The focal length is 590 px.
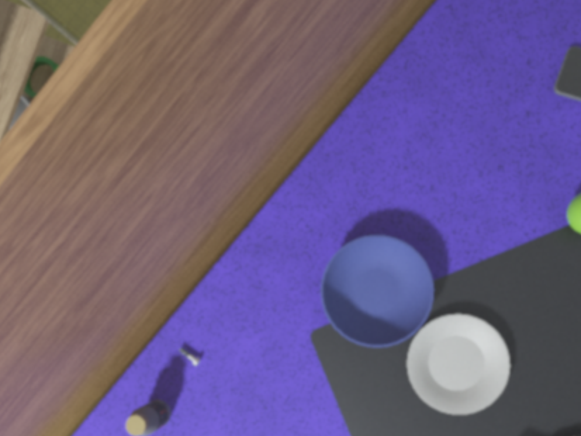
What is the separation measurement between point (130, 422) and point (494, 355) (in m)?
0.55

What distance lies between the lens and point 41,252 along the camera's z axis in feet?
1.76

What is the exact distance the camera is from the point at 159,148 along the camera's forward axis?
1.940 feet

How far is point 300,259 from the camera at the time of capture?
93.1 cm

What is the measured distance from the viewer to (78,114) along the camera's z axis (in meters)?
0.45

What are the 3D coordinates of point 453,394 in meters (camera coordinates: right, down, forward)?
(0.248, 0.268, 0.863)

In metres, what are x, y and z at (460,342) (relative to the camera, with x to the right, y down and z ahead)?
(0.260, 0.191, 0.875)

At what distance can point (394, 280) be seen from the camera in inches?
35.49

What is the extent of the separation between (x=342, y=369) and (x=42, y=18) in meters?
0.95

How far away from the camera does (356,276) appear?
910mm

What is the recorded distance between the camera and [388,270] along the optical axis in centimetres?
90.5

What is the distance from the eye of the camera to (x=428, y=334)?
873mm

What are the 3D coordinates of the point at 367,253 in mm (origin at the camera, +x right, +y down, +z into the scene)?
(120, 58, 903)

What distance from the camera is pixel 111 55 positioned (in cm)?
43.9
